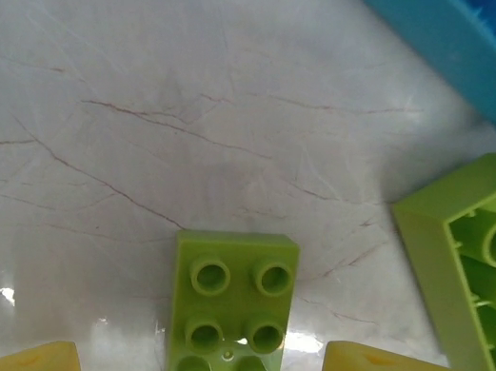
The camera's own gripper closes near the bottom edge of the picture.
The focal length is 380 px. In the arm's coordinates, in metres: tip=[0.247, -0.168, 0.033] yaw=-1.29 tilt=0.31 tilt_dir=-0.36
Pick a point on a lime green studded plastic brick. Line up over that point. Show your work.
Lime green studded plastic brick: pixel (232, 352)
Where the gripper would land: (199, 354)
Offset right in the picture ≈ 0.010 m
Offset up in the picture ≈ -0.003 m
Picture right, in the arm's axes = (cos(yaw), sin(yaw)) = (cos(-1.29), sin(-1.29)) = (0.277, -0.961)
Picture up, in the arm's axes = (-sin(yaw), cos(yaw)) = (0.961, 0.277)
Move = offset right * picture right + offset up * picture up = 0.010 * (0.277, -0.961) + (-0.003) * (0.961, 0.277) = (0.000, -0.010) m
Target = tip + move = (0.247, -0.168) + (0.000, -0.010) = (0.247, -0.178) m
Distance to move = sqrt(0.000^2 + (-0.010)^2) = 0.010 m
Lined up already (within 0.02 m)? 0.010 < 0.02, so yes
